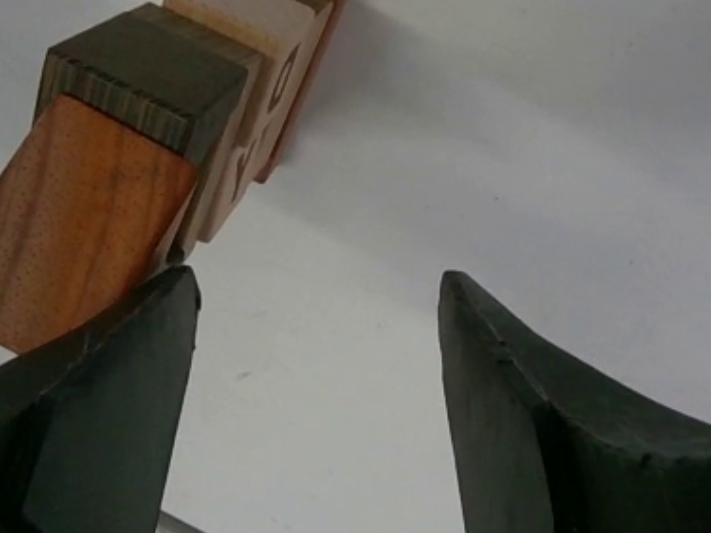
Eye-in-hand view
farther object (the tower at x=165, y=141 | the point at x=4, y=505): tower at x=165, y=141
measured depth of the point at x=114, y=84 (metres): 0.128
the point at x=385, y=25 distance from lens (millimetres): 230
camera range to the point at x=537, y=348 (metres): 0.104
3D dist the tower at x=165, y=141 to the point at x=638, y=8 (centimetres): 15.2
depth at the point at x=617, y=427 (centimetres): 7.5
